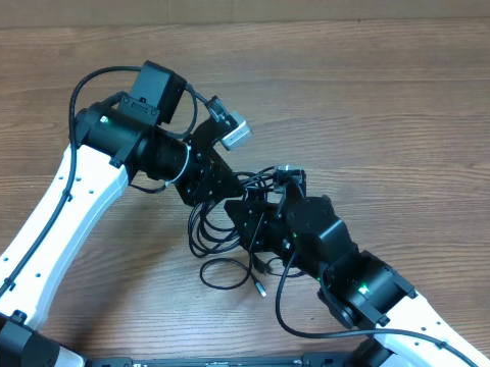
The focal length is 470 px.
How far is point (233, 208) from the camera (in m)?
0.730
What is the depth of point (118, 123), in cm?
48.6
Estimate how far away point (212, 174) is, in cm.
58.2
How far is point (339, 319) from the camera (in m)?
0.560
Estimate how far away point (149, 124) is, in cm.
49.2
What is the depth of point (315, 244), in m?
0.552
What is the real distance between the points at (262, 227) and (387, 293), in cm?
18.3
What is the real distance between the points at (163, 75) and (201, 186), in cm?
14.3
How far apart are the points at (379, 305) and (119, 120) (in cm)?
35.4
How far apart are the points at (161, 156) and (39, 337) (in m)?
0.256
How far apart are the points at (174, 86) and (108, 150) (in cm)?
13.7
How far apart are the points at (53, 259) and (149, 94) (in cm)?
22.1
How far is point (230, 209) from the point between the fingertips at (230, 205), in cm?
1.2
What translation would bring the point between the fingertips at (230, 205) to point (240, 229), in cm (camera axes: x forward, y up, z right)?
-4.2, -3.5, 1.2
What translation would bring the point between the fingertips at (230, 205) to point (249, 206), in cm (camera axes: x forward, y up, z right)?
-5.5, 0.1, 2.4
